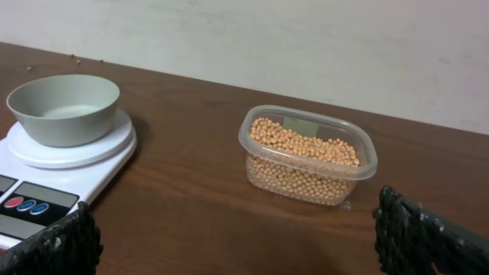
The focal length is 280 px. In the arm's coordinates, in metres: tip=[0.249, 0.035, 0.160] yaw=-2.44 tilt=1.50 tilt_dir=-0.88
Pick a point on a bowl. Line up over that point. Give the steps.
Bowl: at (63, 105)
Spot straight below the gripper: below the image
Error right in the image ≈ -0.214 m
Error up in the image ≈ 0.283 m
Image right, in the arm's axes = (cos(yaw), sin(yaw)) = (cos(-2.44), sin(-2.44)) = (-0.764, -0.645)
Image up, in the arm's axes = (-sin(yaw), cos(yaw)) = (0.645, -0.764)
Move = error right * image right + error up * image up = -0.214 * (-0.764, -0.645) + 0.283 * (0.645, -0.764) = (0.346, -0.078) m
Target = tip + move = (0.249, 0.035) + (0.346, -0.078) = (0.595, -0.043) m
Distance to move = sqrt(0.346^2 + (-0.078)^2) = 0.355 m
Lined up before moving (within 0.02 m)? 0.355 >= 0.02, so no
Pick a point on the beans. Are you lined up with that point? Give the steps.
Beans: at (306, 148)
Spot straight below the gripper: below the image
Error right in the image ≈ 0.115 m
Error up in the image ≈ 0.242 m
Image right, in the arm's axes = (cos(yaw), sin(yaw)) = (cos(-2.44), sin(-2.44)) = (-0.764, -0.645)
Image up, in the arm's axes = (-sin(yaw), cos(yaw)) = (0.645, -0.764)
Move = error right * image right + error up * image up = 0.115 * (-0.764, -0.645) + 0.242 * (0.645, -0.764) = (0.068, -0.259) m
Target = tip + move = (0.249, 0.035) + (0.068, -0.259) = (0.317, -0.224) m
Distance to move = sqrt(0.068^2 + (-0.259)^2) = 0.268 m
Lined up (within 0.02 m)? 0.268 >= 0.02, so no
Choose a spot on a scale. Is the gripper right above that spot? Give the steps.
Scale: at (5, 198)
Spot straight below the gripper: below the image
Error right in the image ≈ -0.204 m
Error up in the image ≈ 0.141 m
Image right, in the arm's axes = (cos(yaw), sin(yaw)) = (cos(-2.44), sin(-2.44)) = (-0.764, -0.645)
Image up, in the arm's axes = (-sin(yaw), cos(yaw)) = (0.645, -0.764)
Move = error right * image right + error up * image up = -0.204 * (-0.764, -0.645) + 0.141 * (0.645, -0.764) = (0.247, 0.024) m
Target = tip + move = (0.249, 0.035) + (0.247, 0.024) = (0.496, 0.059) m
Distance to move = sqrt(0.247^2 + 0.024^2) = 0.248 m
Lined up (within 0.02 m)? 0.248 >= 0.02, so no
